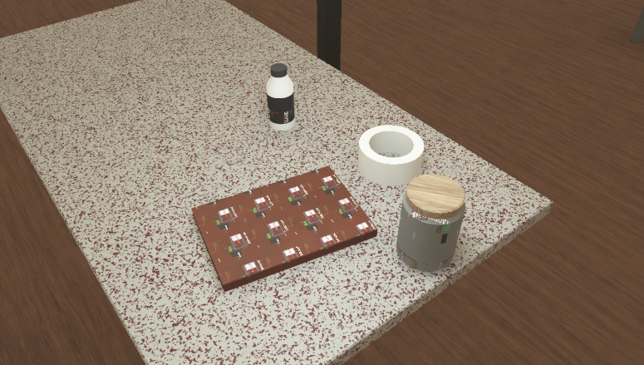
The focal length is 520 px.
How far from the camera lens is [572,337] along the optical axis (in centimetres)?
171.4

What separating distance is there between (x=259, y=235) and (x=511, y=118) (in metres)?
2.195

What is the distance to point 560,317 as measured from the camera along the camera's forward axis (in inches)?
69.74

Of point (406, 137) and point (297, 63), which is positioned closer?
point (406, 137)

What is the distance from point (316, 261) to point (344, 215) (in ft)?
0.297

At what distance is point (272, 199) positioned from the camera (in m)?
0.833

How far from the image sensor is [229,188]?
879mm

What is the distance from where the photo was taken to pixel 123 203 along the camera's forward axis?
0.852 meters

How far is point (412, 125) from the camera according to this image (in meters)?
1.014

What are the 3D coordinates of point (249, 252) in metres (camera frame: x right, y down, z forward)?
(-0.105, 0.101, 0.750)

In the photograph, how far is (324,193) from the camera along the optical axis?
84.5 centimetres

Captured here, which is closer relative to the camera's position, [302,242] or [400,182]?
[302,242]

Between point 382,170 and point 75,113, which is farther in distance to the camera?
point 75,113

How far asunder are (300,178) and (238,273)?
0.217 m

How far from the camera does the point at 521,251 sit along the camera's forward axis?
6.533 ft

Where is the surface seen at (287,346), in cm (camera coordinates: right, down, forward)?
(-4.3, 20.7, 65.5)

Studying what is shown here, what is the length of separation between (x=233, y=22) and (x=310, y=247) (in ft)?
2.737
